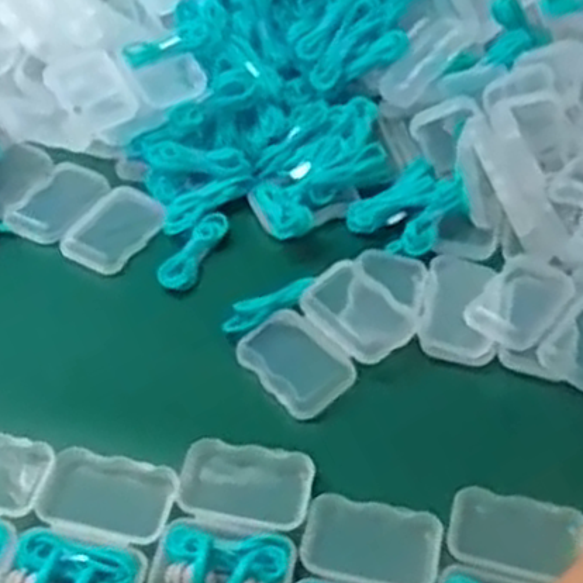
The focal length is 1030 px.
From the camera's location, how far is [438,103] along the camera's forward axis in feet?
1.788

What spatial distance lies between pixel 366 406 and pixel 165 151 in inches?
6.92

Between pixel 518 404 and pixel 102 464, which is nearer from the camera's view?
pixel 102 464

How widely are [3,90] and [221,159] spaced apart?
12.9cm

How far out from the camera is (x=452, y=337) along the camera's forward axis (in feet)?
1.657

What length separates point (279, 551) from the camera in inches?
16.23

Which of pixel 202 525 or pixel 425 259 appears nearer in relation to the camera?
pixel 202 525

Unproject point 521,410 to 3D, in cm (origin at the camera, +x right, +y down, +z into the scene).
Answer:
(11.1, 5.7, 49.1)

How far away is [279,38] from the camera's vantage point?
0.588 meters

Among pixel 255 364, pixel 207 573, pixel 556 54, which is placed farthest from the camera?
pixel 556 54

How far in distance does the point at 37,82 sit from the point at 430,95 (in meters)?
0.224

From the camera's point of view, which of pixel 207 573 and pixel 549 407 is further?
pixel 549 407

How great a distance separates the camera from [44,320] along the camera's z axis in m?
0.540

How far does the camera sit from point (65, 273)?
54.3 centimetres

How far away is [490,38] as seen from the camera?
57.2 centimetres

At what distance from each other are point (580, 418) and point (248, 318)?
0.166m

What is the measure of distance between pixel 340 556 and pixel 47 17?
34.6 cm

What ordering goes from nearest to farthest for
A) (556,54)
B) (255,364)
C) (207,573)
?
(207,573), (255,364), (556,54)

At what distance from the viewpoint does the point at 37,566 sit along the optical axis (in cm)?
40.8

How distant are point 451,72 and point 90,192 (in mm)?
206

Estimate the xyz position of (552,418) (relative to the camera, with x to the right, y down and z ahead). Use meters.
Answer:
(0.125, 0.061, 0.488)

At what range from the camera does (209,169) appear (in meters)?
0.557

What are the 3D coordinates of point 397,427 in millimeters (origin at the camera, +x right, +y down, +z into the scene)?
(52, 67, 503)
